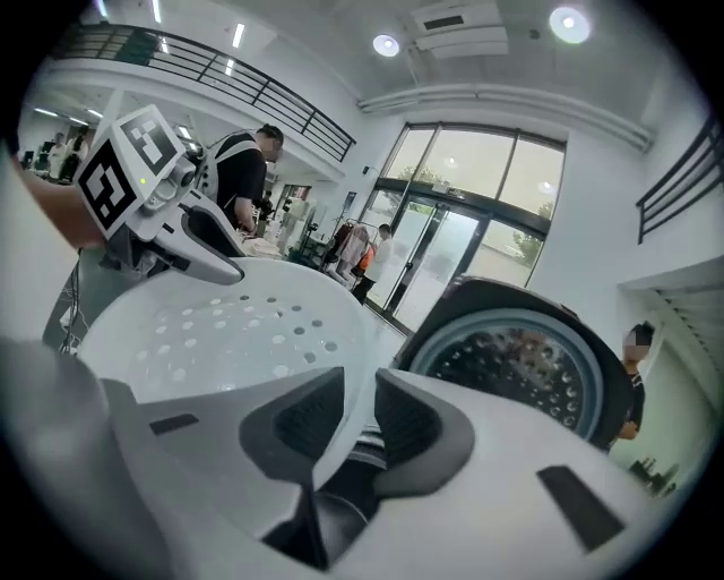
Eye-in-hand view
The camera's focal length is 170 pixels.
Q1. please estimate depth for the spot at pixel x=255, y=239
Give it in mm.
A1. Approx. 1492 millimetres.

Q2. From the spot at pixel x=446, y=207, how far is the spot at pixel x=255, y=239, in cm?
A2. Approx. 292.5 centimetres.

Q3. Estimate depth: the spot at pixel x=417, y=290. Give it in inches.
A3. Approx. 114.7 inches.

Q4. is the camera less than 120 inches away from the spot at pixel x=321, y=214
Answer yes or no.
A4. No.

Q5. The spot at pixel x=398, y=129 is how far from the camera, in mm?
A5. Approx. 3211 millimetres.

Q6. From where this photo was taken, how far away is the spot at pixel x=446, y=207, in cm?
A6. Approx. 266.9 centimetres.

